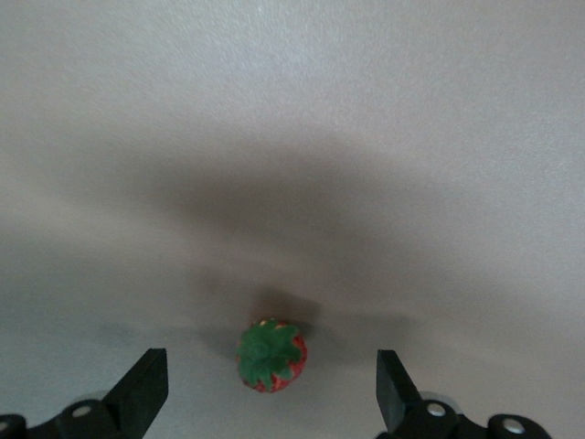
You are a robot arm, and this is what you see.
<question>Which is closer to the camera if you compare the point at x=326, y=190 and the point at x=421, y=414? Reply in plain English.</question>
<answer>The point at x=421, y=414, I think.</answer>
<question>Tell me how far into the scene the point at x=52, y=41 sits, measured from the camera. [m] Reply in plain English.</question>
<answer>0.127 m, roughly.</answer>
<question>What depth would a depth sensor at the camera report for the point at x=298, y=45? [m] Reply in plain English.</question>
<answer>Estimated at 0.132 m.</answer>
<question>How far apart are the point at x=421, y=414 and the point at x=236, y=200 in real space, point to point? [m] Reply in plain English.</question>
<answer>0.101 m</answer>
